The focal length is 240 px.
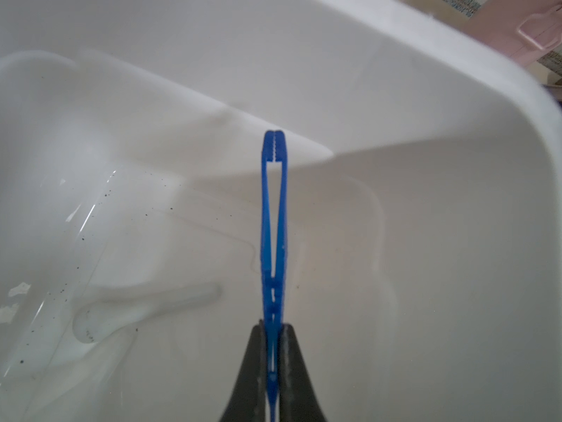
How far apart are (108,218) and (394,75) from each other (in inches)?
8.27

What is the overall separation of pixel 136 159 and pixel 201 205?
2.40 inches

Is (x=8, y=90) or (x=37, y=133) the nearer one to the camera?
(x=8, y=90)

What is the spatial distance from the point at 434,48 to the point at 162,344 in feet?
0.732

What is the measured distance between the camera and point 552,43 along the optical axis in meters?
0.250

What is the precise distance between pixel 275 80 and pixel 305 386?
9.0cm

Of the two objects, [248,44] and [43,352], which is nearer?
[248,44]

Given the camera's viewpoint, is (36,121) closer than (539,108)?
No

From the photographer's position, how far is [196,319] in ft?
0.618

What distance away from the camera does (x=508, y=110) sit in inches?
2.82

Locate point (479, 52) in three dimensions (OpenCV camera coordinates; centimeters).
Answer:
(5.6, -4.2, 6.7)

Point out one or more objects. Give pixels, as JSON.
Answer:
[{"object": "dark blue tweezers", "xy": [272, 219]}]

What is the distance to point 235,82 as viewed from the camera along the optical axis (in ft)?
0.292

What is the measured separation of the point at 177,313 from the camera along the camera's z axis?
0.186 m

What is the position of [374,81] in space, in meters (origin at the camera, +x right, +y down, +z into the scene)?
(0.030, -0.039, 0.075)

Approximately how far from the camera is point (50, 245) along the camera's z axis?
0.571 feet

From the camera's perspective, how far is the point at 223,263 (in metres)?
0.200

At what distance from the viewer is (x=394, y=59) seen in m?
0.069
